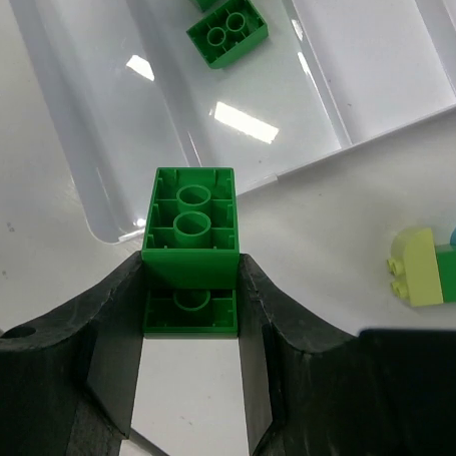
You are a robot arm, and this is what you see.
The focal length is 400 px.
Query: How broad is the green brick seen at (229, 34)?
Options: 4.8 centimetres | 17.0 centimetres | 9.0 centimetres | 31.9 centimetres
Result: 4.8 centimetres
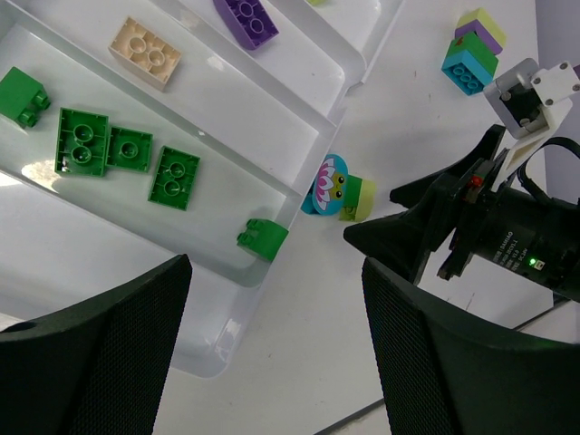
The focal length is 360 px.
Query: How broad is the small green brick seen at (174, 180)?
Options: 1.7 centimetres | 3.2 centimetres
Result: 3.2 centimetres
